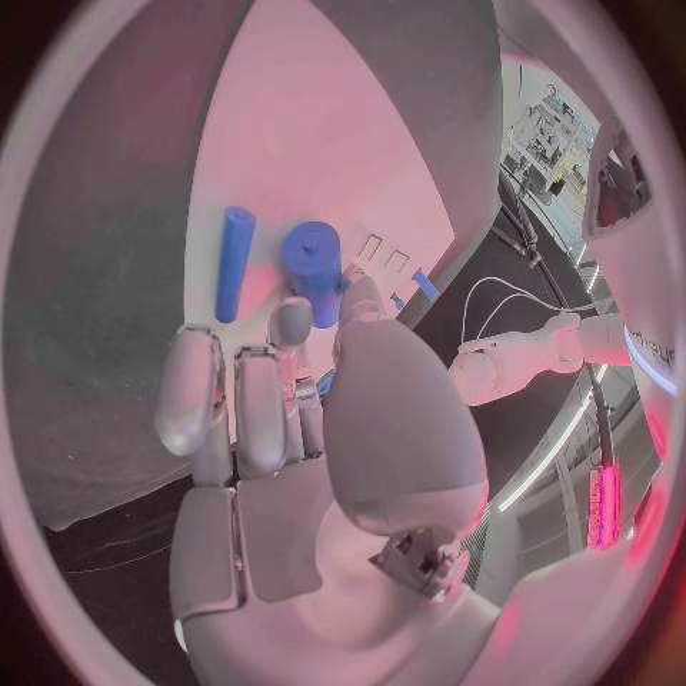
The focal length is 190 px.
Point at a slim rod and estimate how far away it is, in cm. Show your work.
Position in the image: (235, 263)
Opposite edges: (227, 322), (241, 209)
Span in the image = sqrt((241 - 227)^2 + (322 - 209)^2) = 114 px
Physical span ≈ 4.9 cm
Distance from the camera = focal length * physical span / span in the image = 190 * 4.9 / 114 = 8.2 cm
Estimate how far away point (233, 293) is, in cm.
8.8
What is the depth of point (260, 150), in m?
0.063
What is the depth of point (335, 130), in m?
0.076
